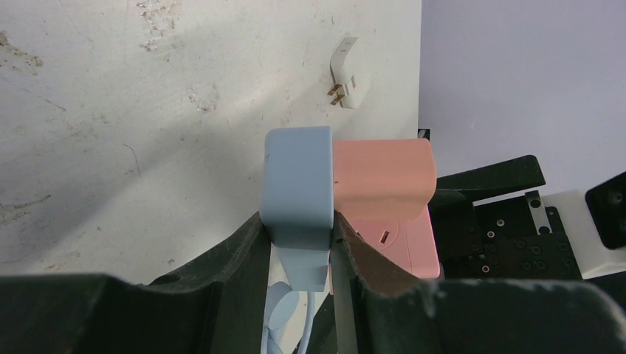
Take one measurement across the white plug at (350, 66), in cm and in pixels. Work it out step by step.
Physical span ≈ 7.3 cm
Edge pixels: (347, 108), (353, 36)
Span in pixels = √((353 − 347)² + (108 − 36)²) = 72 px
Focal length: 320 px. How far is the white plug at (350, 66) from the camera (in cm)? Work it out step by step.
Depth = focal length × physical span / span in pixels = 320 × 7.3 / 72 = 32.4 cm
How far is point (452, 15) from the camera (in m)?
0.598
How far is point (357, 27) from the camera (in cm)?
35.9
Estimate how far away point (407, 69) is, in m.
0.551
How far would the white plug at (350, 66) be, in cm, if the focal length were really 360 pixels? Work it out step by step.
Depth = focal length × physical span / span in pixels = 360 × 7.3 / 72 = 36.5 cm
